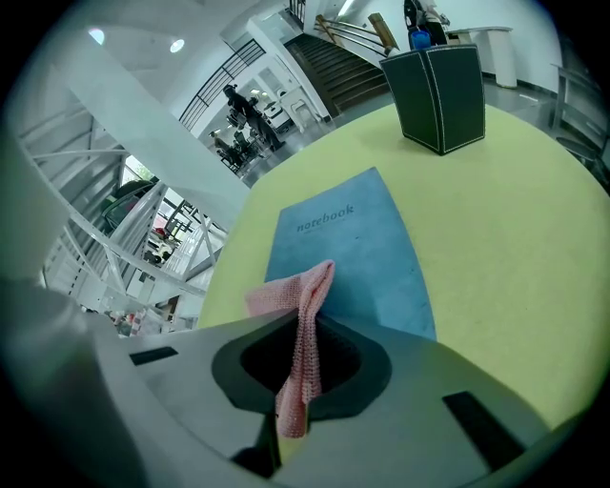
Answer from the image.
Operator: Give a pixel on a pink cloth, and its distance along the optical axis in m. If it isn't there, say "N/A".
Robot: x=308, y=328, 0.084 m
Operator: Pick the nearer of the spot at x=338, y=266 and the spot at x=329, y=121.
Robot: The spot at x=338, y=266.
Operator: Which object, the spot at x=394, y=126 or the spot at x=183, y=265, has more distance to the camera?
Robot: The spot at x=183, y=265.
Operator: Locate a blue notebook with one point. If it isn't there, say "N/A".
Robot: x=348, y=251
